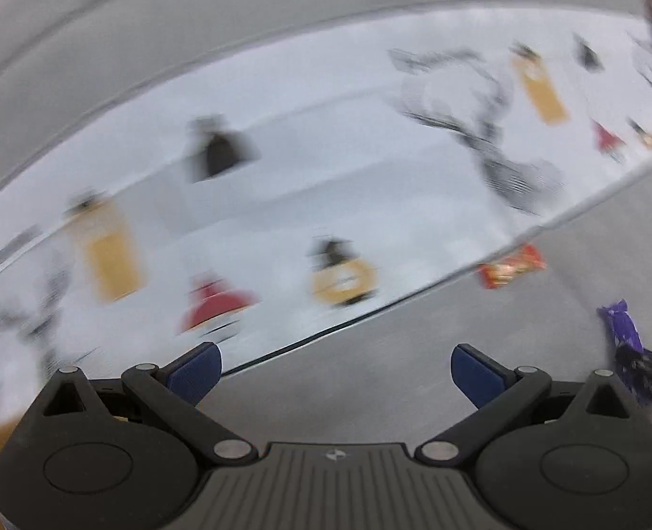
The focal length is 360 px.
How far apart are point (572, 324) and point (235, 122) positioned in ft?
1.28

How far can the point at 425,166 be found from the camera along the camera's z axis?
0.38m

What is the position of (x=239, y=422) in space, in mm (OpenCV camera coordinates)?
(-77, 139, 283)

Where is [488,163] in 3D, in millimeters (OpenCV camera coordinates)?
(194, -122, 382)

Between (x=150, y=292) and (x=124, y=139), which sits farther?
(x=150, y=292)

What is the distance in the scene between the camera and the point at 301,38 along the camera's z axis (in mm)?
326

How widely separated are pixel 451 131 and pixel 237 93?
24.6 cm

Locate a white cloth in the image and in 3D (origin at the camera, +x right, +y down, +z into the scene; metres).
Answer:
[300,157], at (-0.028, -0.112, 0.358)

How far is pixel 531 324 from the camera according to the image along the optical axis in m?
0.29

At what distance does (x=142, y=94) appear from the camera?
0.996 ft

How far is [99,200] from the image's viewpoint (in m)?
0.33

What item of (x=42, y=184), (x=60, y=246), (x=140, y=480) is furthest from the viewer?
(x=60, y=246)

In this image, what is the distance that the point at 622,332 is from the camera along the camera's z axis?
9.67 inches

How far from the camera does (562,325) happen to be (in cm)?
27.8

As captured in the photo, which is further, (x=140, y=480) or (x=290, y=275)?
(x=290, y=275)

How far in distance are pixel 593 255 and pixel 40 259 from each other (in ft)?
2.15

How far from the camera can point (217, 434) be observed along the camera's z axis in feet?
0.21

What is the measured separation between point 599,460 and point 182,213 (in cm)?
38.1
